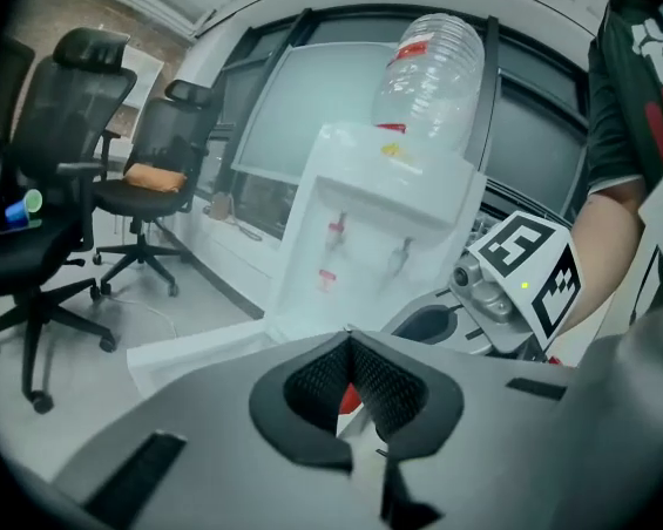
Please report the distance between the lens and the spot at (270, 109).
Answer: 112.1 centimeters
From where the camera stands, is the spot at (282, 94) or the spot at (487, 174) closer?
Answer: The spot at (487, 174)
As seen in the photo, which lies farther from the camera: the spot at (338, 94) or the spot at (482, 271)?
Answer: The spot at (338, 94)
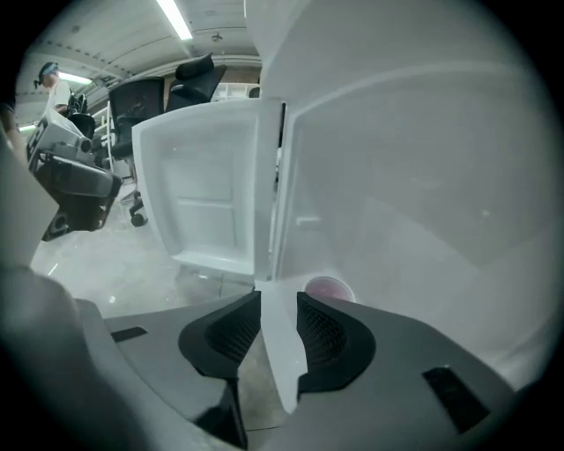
Please report the distance between the lens and the spot at (181, 210).
Answer: 26.1 centimeters
From where the camera stands, is the spot at (207, 155) or the spot at (235, 244) closer?
Answer: The spot at (207, 155)
As seen in the photo, which lies farther from the camera: the spot at (235, 146) or the spot at (160, 251)?
Answer: The spot at (160, 251)
